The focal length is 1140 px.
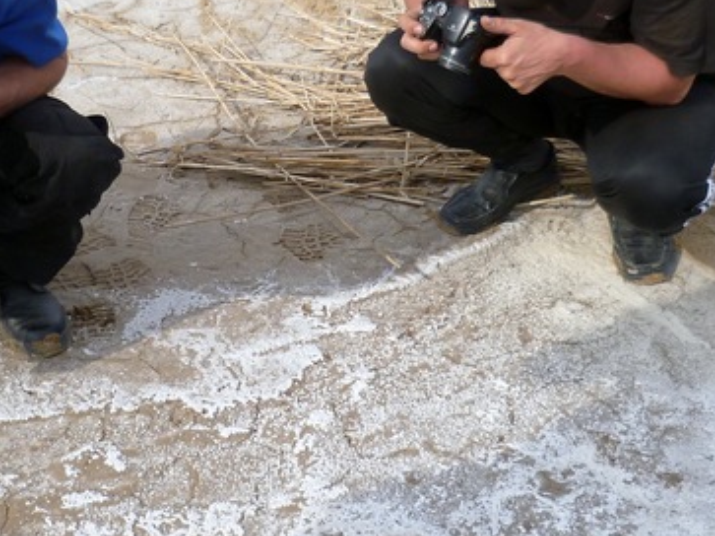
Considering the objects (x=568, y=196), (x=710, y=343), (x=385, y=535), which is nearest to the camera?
(x=385, y=535)

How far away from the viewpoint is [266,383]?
259 cm

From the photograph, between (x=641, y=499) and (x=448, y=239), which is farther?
(x=448, y=239)

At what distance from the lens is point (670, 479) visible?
2.36 meters

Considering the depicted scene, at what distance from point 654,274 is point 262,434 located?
108cm

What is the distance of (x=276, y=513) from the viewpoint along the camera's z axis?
2.29 meters

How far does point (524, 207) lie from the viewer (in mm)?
3155

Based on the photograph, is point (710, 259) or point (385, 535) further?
point (710, 259)

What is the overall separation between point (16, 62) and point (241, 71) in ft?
4.54

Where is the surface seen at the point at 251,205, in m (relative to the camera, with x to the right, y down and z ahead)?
(-0.30, -0.18, 3.20)

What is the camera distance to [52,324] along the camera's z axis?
2.60 meters

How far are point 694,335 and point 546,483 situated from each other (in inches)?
24.0

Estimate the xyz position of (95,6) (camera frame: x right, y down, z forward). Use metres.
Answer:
(-0.97, -0.97, 4.12)

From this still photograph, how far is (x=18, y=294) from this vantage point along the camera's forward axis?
2664 mm

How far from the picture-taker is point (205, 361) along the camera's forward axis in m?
2.65

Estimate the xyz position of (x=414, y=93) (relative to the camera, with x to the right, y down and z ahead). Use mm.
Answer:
(143, -446, 2902)

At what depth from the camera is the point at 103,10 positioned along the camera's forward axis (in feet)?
13.4

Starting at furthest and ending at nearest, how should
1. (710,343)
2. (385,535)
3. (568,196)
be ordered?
(568,196) > (710,343) > (385,535)

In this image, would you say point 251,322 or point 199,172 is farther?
point 199,172

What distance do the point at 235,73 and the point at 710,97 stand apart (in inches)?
63.9

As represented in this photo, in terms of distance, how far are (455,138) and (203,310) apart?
799 mm

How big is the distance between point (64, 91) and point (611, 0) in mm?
1865

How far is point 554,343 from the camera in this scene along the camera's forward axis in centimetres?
271
